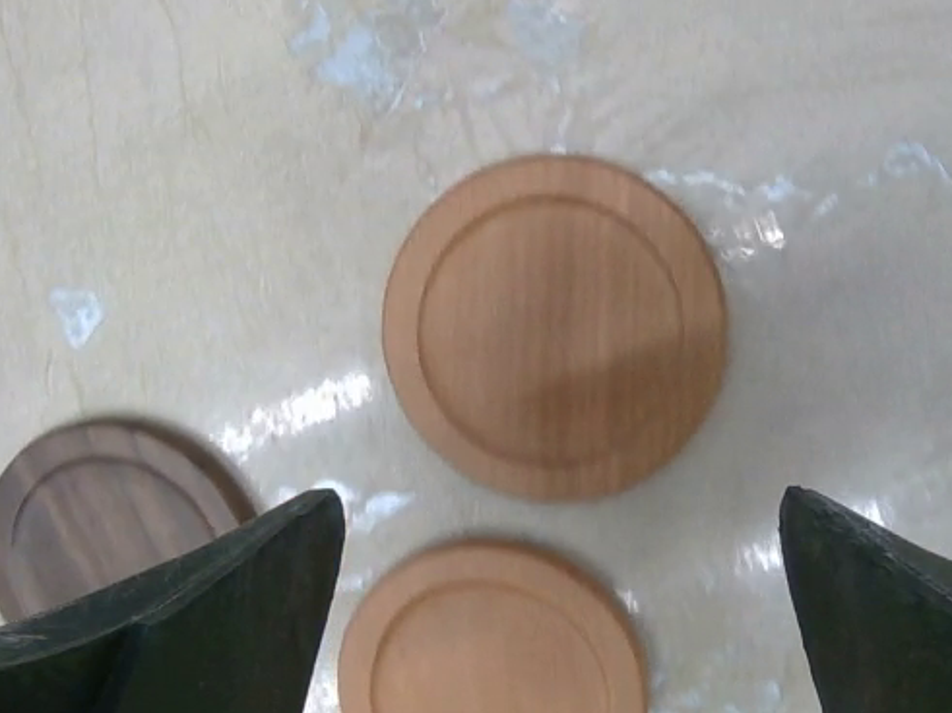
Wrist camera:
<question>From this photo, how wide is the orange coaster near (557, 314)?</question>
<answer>about 8.9 cm</answer>
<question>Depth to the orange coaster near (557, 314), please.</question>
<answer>about 19.8 cm</answer>
